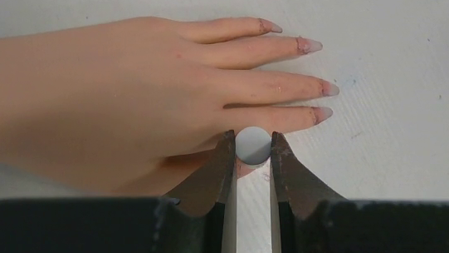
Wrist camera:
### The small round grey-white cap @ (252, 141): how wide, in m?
roughly 0.013 metres

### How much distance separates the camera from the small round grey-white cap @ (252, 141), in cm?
It's roughly 13.0 centimetres from the lens.

